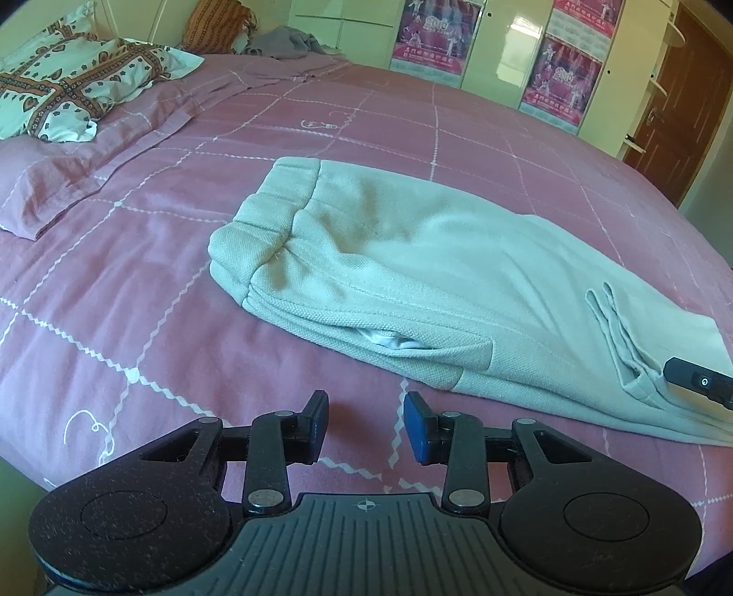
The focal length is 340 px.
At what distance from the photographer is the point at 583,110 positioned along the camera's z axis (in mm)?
1458

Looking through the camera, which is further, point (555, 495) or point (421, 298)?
point (421, 298)

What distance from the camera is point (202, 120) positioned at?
46.2cm

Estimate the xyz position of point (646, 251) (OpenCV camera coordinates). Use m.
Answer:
(0.508, -0.123, 0.462)

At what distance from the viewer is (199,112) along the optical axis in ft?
1.598

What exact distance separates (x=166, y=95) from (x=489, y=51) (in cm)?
174.4

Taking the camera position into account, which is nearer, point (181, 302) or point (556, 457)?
point (556, 457)

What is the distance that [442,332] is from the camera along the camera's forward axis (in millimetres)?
177

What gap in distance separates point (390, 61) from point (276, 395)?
198.7 centimetres

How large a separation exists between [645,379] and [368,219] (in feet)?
0.888

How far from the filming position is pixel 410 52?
1.455m

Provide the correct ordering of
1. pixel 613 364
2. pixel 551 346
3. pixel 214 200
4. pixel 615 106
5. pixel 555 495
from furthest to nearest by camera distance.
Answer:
pixel 615 106 > pixel 214 200 > pixel 613 364 > pixel 551 346 > pixel 555 495

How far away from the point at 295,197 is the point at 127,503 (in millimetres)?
238

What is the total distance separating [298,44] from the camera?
919 mm

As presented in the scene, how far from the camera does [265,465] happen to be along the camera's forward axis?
2.88 inches

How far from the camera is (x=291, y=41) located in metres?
0.909

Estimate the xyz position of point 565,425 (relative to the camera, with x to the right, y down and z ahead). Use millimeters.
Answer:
(134, 72, 197)

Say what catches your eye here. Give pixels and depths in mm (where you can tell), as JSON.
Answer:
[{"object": "patterned pillow", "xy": [69, 92]}, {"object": "pink bedspread", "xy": [138, 257], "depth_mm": 228}]
